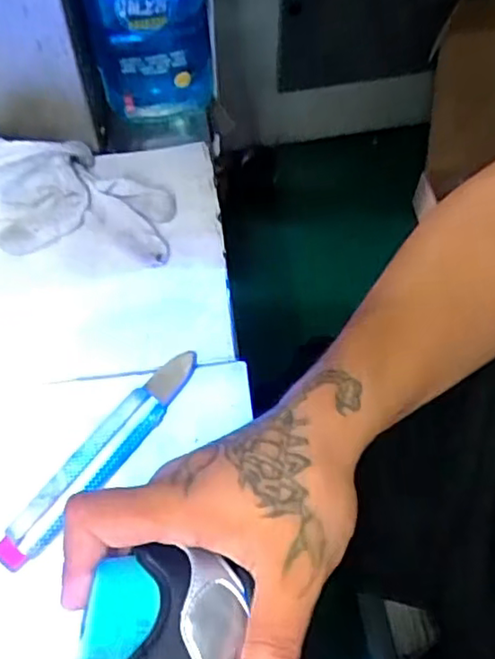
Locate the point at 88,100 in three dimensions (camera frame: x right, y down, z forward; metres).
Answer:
(-0.120, -0.173, 0.493)

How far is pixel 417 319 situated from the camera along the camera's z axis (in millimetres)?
335

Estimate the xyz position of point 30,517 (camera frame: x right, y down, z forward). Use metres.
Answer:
(-0.125, 0.108, 0.367)

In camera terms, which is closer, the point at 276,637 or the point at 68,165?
the point at 276,637

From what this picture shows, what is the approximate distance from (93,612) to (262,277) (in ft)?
3.43

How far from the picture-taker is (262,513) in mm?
277

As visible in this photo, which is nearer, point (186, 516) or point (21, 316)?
point (186, 516)

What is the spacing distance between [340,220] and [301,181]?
0.435 ft

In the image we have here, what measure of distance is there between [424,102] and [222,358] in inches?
43.66

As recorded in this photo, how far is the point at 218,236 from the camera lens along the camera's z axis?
1.600ft

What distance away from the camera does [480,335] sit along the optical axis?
0.37 m

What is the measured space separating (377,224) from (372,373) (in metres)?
1.35

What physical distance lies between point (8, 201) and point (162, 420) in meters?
0.20

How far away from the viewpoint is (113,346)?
43.7cm

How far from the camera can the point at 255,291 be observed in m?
1.26

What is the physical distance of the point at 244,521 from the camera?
277mm

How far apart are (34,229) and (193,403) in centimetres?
18.0

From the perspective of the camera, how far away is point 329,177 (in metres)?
1.48

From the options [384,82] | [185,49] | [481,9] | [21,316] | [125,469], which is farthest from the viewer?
[384,82]

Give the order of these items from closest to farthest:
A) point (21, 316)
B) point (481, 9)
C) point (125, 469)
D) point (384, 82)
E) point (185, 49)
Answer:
point (125, 469), point (21, 316), point (185, 49), point (481, 9), point (384, 82)

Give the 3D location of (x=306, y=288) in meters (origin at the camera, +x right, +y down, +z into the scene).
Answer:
(0.117, -0.082, 1.306)

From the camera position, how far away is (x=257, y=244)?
1.37 m
